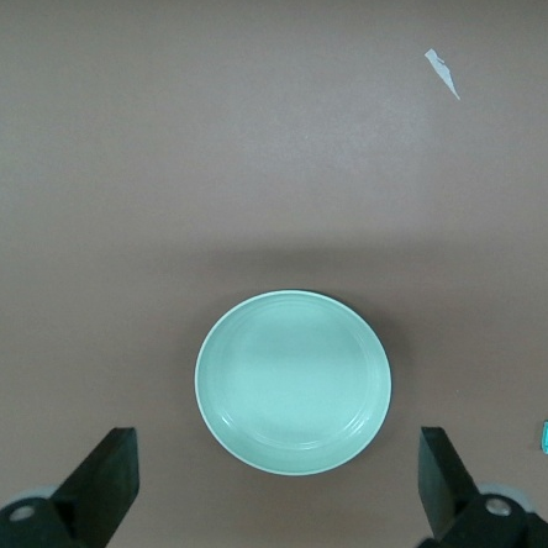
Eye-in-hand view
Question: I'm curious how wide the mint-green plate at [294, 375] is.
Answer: 19.7 centimeters

